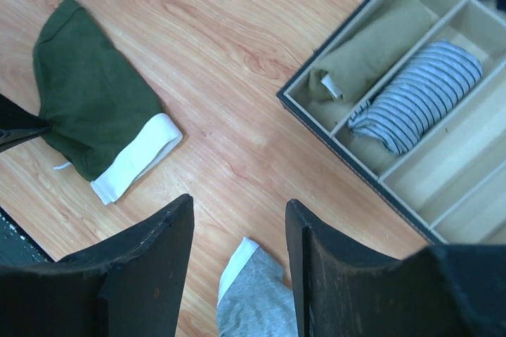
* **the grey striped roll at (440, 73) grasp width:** 5.3 centimetres
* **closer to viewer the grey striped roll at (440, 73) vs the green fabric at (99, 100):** the grey striped roll
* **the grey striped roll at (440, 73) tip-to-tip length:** 10.4 centimetres
